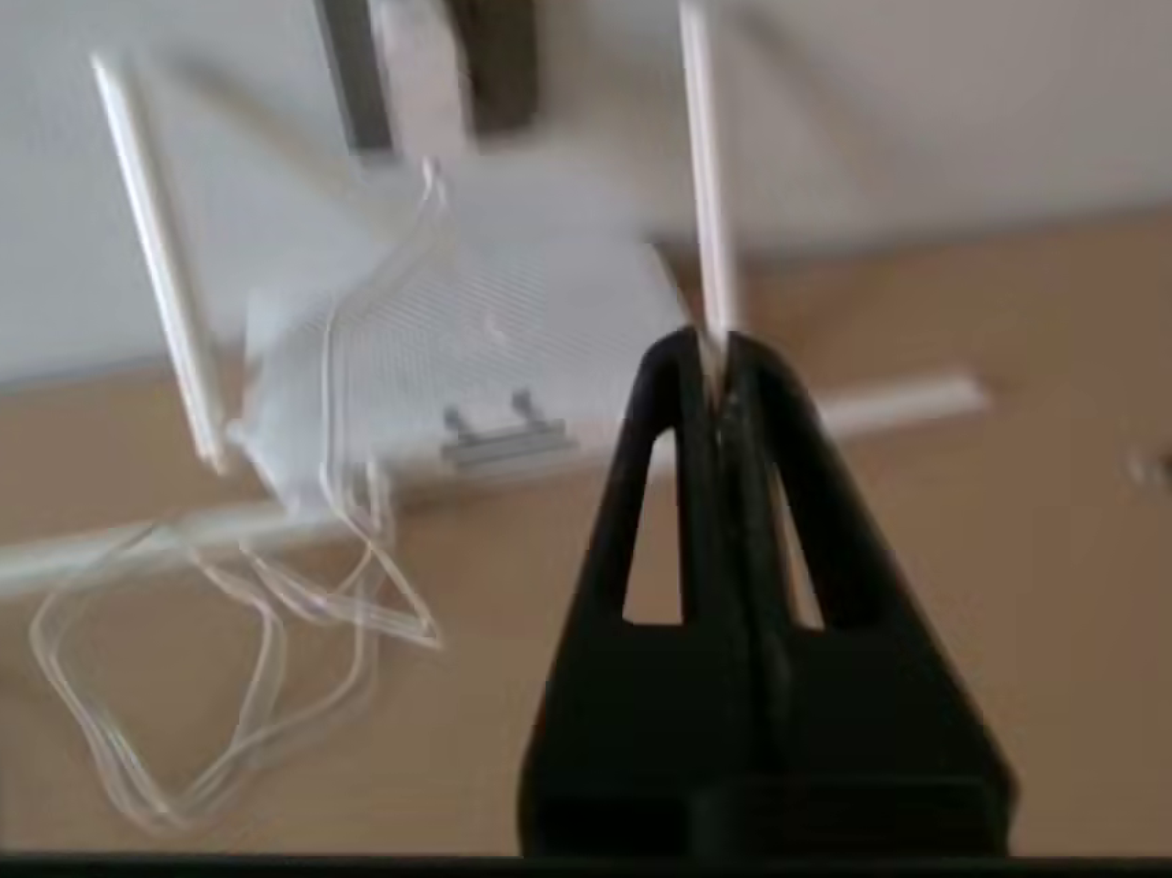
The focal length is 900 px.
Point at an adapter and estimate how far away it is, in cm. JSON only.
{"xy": [421, 73], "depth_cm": 35.8}
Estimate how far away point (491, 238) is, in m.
0.45
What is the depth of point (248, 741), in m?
0.34
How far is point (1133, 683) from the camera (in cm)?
32.5
